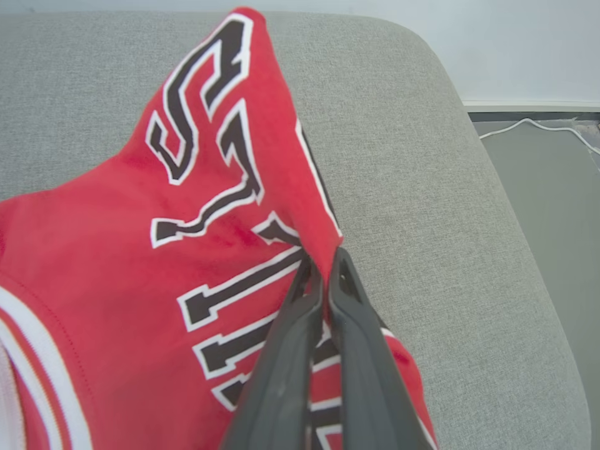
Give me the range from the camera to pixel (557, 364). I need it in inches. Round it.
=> That's 8 in.
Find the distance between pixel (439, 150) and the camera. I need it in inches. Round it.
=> Depth: 11 in.
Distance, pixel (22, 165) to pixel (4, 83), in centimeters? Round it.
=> It comes to 8 cm.
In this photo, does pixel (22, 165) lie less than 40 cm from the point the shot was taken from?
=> Yes
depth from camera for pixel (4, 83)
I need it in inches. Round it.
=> Somewhere near 9 in.
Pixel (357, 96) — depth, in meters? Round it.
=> 0.27 m.
